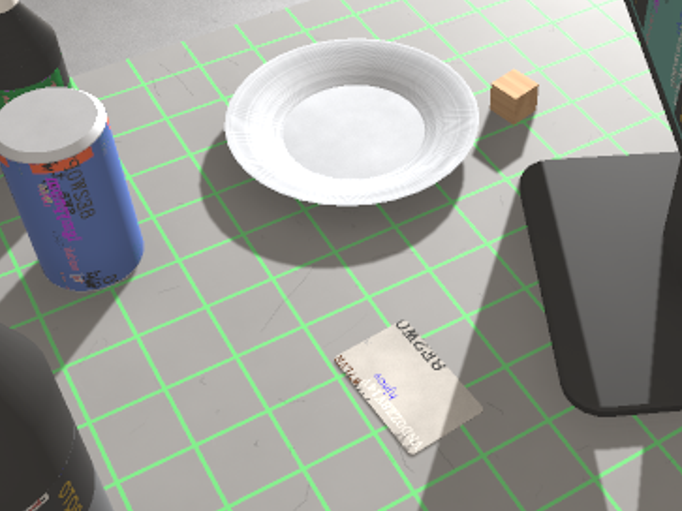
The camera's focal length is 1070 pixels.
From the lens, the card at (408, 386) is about 656 millimetres away.
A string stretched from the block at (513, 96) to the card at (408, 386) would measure 257 millimetres.
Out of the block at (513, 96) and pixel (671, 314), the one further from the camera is the block at (513, 96).
